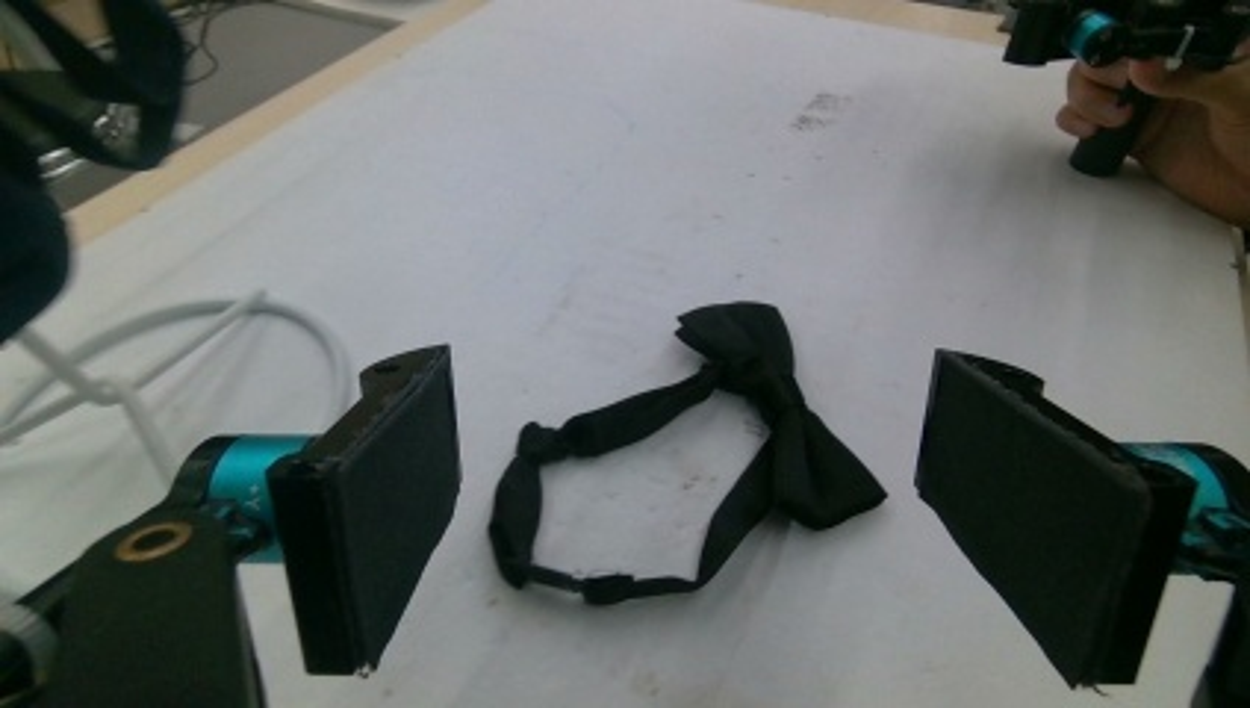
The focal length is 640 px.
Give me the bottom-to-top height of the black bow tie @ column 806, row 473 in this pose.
2.0 cm.
